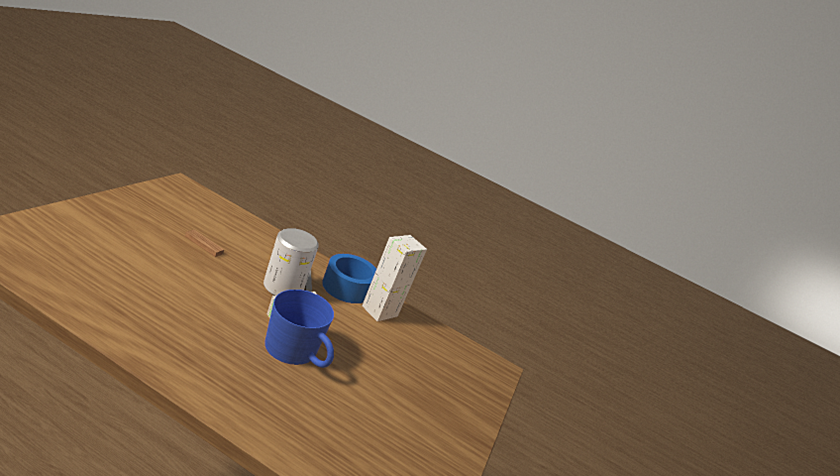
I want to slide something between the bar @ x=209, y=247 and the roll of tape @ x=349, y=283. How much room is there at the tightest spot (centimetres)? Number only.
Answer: 19.4
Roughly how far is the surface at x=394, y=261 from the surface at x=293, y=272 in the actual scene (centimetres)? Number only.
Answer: 18.0
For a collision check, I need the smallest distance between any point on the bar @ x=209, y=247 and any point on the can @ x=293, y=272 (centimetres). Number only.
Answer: 10.0
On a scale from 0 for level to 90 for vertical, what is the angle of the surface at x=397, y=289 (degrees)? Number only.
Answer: 90
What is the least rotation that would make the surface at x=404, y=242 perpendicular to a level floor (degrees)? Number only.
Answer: 89
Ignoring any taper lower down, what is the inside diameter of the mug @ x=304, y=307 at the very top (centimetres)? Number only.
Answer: 9.3
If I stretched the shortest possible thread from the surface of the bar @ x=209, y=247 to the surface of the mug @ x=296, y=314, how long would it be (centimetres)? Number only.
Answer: 21.6
